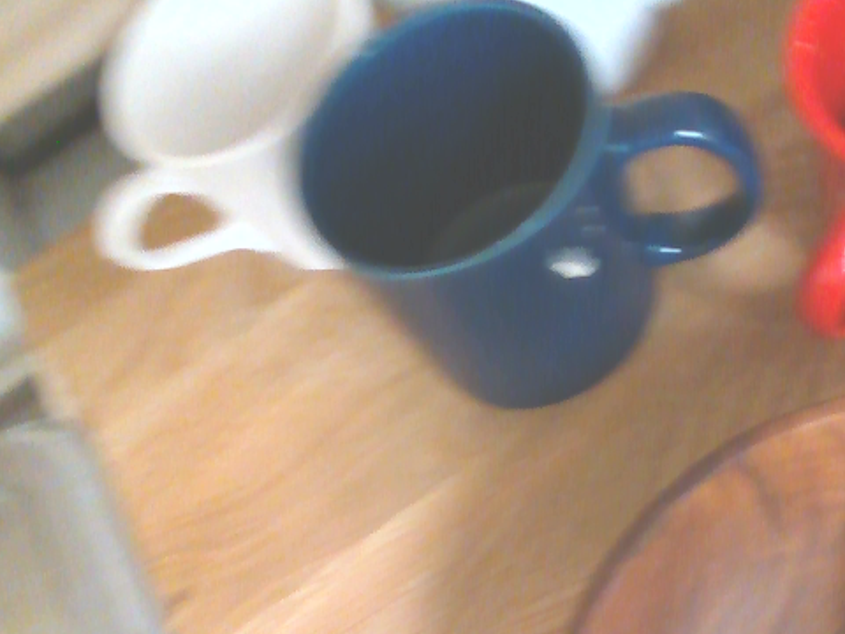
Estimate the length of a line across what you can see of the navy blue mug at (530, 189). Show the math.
Physical span ≈ 11.3 cm
Edges: (370, 42), (652, 300)
Apparent span = √((652 - 370)² + (300 - 42)²) = 382 px
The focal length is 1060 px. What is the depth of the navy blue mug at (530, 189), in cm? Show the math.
Distance = focal length · physical span / apparent span = 1060 · 11.3 / 382 = 31.4 cm
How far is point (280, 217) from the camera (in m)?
0.348
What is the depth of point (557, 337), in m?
0.301
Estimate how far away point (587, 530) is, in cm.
32.1
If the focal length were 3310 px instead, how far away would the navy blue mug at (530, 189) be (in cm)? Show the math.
Distance = focal length · physical span / apparent span = 3310 · 11.3 / 382 = 97.9 cm
